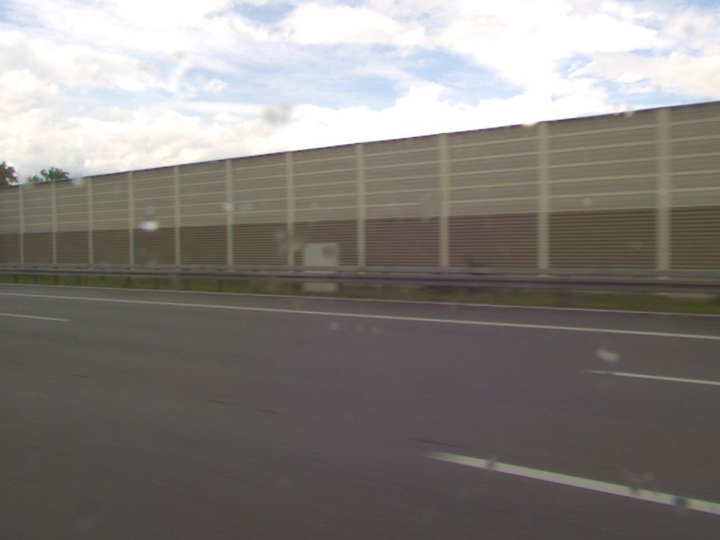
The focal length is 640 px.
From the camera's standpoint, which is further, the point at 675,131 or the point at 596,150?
the point at 596,150

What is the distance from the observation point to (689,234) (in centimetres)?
1860

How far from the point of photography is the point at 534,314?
49.1 ft

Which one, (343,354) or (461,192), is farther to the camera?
(461,192)

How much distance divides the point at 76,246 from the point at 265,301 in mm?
24556

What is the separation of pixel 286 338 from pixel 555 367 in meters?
5.03

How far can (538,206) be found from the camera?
2182 centimetres

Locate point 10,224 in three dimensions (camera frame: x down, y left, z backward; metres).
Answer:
(-2.96, 23.01, -45.66)

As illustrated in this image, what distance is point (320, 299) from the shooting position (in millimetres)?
20297

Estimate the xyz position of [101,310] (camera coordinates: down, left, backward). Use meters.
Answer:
(1.00, 6.55, -17.43)

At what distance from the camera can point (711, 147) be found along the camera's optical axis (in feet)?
59.7

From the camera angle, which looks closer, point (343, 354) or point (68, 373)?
point (68, 373)

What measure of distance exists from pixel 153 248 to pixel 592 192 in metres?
23.8

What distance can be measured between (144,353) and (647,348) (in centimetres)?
758

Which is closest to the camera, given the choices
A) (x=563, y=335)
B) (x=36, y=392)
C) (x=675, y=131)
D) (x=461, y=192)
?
(x=36, y=392)

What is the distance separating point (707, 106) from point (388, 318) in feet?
39.2

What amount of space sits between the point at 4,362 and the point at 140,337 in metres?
2.65

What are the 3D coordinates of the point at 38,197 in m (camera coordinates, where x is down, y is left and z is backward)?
(-4.45, 20.16, -43.25)

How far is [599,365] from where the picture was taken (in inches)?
324

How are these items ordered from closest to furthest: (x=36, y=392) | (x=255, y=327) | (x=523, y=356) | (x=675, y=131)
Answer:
1. (x=36, y=392)
2. (x=523, y=356)
3. (x=255, y=327)
4. (x=675, y=131)

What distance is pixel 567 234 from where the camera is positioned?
21038 mm

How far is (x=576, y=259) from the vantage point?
68.6 feet

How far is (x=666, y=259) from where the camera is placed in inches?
752
